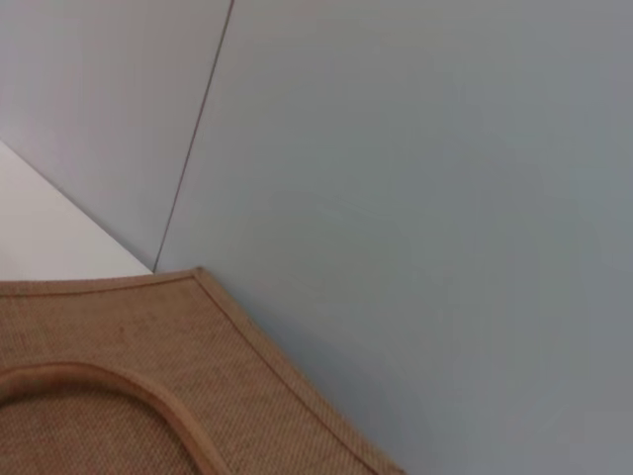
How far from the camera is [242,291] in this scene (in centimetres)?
48.3

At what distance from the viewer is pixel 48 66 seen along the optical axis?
0.644m

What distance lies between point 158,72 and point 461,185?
1.009 ft

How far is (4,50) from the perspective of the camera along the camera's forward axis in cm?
70.3

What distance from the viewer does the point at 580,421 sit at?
0.324 meters

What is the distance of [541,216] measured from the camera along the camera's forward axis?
330 millimetres

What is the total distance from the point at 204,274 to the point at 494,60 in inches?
11.26

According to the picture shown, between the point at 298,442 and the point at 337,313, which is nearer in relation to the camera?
the point at 298,442

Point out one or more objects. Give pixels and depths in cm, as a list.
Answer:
- handbag [89,336]: 39.8 cm

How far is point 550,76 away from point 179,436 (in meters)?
0.282

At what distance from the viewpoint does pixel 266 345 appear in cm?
43.0

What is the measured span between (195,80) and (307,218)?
0.164 meters

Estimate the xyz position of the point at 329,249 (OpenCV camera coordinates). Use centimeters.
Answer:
(0.5, 0.8, 42.4)

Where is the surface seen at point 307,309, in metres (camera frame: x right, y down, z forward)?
(-0.011, 0.053, 0.441)

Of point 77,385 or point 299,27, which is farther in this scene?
point 299,27

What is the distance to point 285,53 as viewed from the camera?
438 millimetres

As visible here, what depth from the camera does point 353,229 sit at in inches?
16.13

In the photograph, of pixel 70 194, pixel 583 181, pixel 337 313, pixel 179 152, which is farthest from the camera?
pixel 70 194
